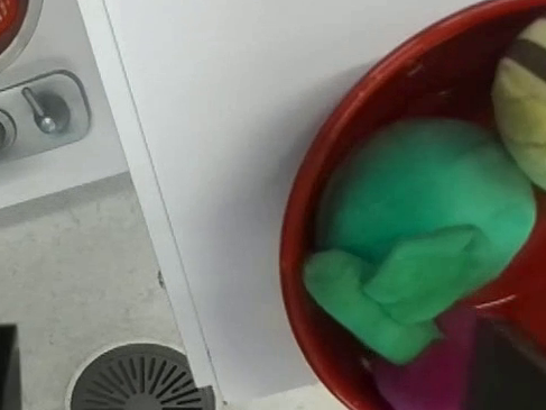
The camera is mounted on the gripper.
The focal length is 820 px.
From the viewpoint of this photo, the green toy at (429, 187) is 27.1cm away.
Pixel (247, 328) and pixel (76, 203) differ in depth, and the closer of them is pixel (247, 328).
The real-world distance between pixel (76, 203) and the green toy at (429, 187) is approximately 94.0cm.
